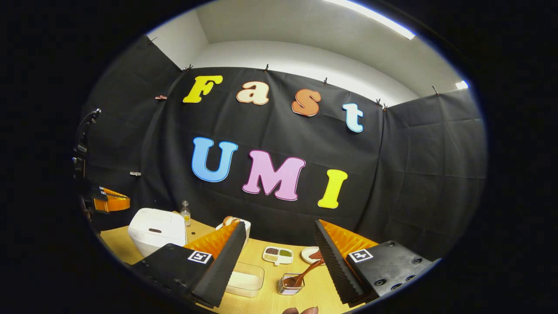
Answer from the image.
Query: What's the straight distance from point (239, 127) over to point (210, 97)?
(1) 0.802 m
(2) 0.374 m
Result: 2
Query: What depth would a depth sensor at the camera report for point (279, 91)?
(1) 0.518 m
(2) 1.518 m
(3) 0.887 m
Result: 3
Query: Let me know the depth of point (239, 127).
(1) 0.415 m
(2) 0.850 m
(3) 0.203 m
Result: 2
